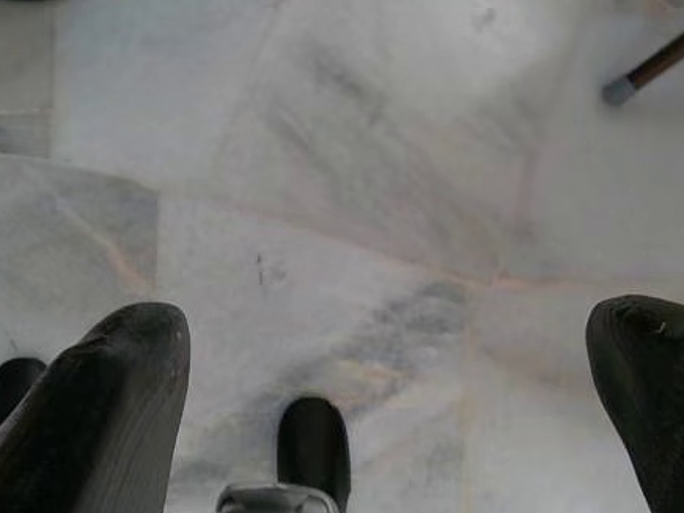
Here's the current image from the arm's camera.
Operator: More than 1000 mm between the camera and the spot at pixel <560, 30>? (yes/no)
Robot: No.
Operator: More than 140 mm between the camera and the spot at pixel <98, 335>? (yes/no)
Robot: No.
Operator: More than 1100 mm between the camera and the spot at pixel <69, 129>? (yes/no)
Robot: No.
